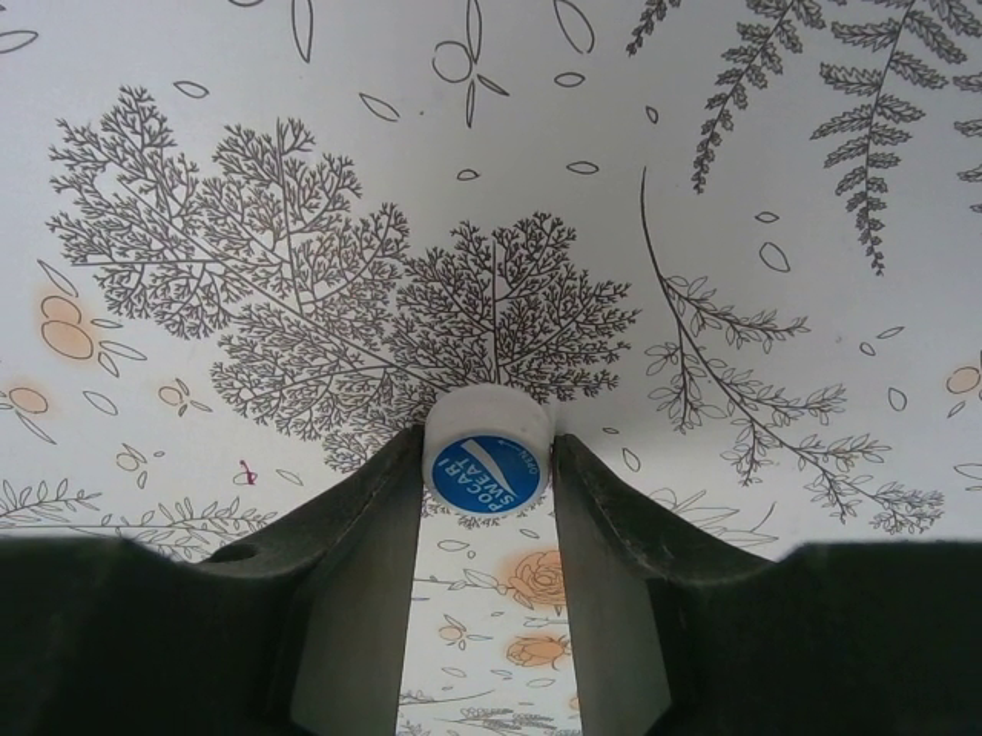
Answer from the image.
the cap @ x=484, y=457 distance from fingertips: 0.014 m.
